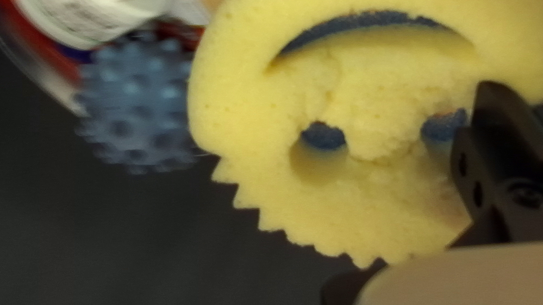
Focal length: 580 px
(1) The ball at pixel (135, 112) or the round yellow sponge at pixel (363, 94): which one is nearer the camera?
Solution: round yellow sponge
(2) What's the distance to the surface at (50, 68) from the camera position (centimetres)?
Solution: 36
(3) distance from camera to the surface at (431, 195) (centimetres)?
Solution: 16
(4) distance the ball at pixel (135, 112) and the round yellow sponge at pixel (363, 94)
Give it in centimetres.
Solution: 16
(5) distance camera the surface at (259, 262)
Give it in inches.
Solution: 22
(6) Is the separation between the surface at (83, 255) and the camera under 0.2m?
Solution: no
